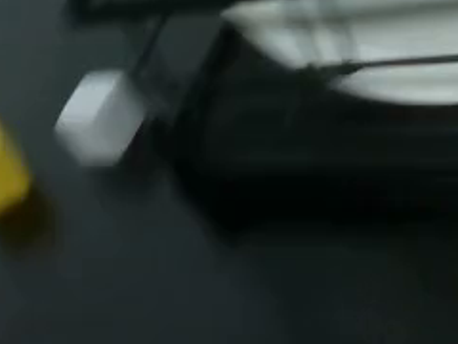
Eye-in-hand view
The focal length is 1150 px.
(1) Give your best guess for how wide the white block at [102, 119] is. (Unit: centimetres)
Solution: ~4.1 centimetres
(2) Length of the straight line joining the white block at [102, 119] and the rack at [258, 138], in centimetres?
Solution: ~9.8 centimetres
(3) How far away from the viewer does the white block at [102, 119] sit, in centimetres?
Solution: ~62.6 centimetres
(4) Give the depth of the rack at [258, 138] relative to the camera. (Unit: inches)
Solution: ~22.3 inches
